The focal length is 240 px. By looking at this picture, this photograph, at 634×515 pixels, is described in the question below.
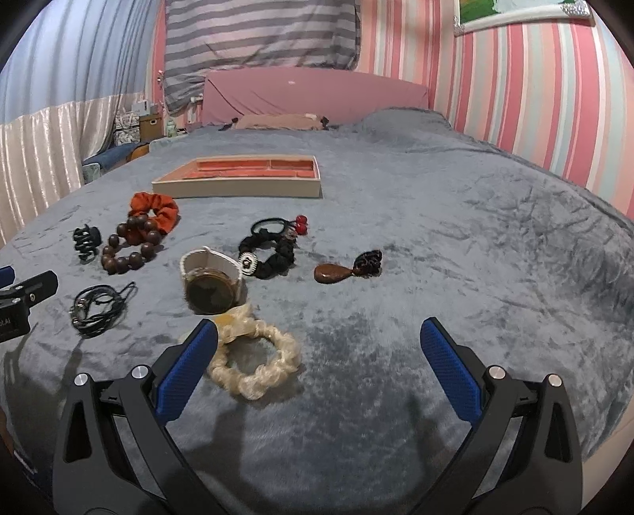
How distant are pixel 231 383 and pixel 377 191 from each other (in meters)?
0.46

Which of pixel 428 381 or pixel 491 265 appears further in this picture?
pixel 491 265

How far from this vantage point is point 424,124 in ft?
4.69

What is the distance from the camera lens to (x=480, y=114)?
45.16 inches

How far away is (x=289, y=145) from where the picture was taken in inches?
36.56

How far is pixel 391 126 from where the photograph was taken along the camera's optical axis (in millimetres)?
1310

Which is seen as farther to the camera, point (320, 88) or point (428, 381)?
point (320, 88)

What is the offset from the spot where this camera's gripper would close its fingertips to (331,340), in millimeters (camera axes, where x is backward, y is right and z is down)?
(-53, 10, 32)

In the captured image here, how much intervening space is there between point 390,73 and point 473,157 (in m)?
1.77

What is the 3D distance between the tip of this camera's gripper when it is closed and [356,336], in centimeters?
7.3

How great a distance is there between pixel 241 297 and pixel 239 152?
0.73m

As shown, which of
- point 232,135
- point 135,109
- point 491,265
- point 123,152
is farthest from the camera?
point 135,109

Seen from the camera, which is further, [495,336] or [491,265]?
[491,265]

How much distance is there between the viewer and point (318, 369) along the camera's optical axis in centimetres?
15.8

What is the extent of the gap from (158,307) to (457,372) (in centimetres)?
22.3

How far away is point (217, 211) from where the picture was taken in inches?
14.00

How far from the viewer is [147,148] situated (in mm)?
1621

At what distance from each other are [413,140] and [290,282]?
0.97 metres

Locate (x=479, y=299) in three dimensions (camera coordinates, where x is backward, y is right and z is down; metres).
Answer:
(-0.226, 0.181, 0.052)

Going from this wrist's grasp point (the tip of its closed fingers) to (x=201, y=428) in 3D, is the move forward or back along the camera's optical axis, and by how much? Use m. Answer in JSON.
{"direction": "back", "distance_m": 0.024}

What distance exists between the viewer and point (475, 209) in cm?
41.1

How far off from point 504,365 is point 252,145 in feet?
3.43

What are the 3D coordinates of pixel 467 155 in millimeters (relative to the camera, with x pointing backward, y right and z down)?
(-611, 465, -299)

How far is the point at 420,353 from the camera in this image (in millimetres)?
172

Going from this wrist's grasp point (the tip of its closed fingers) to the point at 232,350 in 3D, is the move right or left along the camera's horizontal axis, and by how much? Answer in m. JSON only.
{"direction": "left", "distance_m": 0.063}

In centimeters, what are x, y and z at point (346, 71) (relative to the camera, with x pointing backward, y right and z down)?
(-166.5, 25.5, -154.6)

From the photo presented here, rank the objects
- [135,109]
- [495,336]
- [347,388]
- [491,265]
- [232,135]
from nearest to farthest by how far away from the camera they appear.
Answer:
[347,388], [495,336], [491,265], [232,135], [135,109]
